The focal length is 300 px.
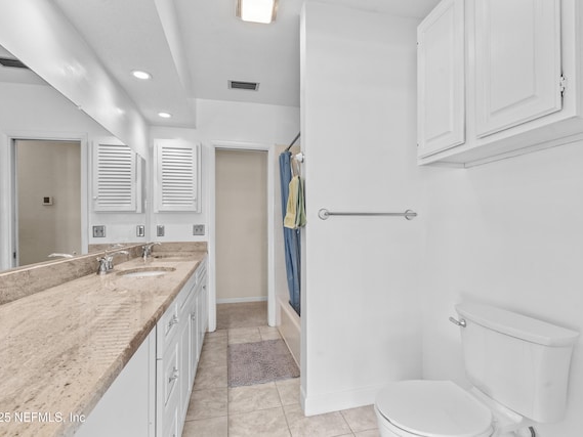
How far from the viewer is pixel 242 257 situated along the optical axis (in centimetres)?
433

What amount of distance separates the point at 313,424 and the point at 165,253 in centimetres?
208

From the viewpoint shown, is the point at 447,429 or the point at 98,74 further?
the point at 98,74

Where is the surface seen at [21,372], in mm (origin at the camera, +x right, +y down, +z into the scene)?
(-581, 331, 667)

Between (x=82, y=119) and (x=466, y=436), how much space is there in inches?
89.3

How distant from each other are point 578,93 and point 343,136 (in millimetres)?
1103

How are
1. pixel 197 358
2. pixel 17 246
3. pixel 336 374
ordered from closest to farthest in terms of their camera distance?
pixel 17 246
pixel 336 374
pixel 197 358

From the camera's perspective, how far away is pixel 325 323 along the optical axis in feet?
5.88

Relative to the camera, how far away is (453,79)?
1.35 meters

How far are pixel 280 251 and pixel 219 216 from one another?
1359 mm

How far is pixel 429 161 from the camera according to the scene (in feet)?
5.07

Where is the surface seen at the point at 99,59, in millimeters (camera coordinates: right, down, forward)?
(-1178, -979, 1894)

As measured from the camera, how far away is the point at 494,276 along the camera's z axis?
1424mm

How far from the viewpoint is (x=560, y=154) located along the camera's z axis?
1.13 meters

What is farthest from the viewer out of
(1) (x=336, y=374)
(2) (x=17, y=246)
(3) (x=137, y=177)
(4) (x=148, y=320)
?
(3) (x=137, y=177)

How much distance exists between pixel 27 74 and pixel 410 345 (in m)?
2.43

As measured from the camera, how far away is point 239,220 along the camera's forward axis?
430cm

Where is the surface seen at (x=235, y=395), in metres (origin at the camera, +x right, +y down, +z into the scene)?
(-0.36, 1.15, 1.97)

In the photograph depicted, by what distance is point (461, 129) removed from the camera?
1302 mm

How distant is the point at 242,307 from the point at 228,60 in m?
2.94

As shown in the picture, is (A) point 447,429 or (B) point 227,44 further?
(B) point 227,44

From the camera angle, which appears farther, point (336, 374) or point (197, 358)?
point (197, 358)

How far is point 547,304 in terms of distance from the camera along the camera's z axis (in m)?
1.17
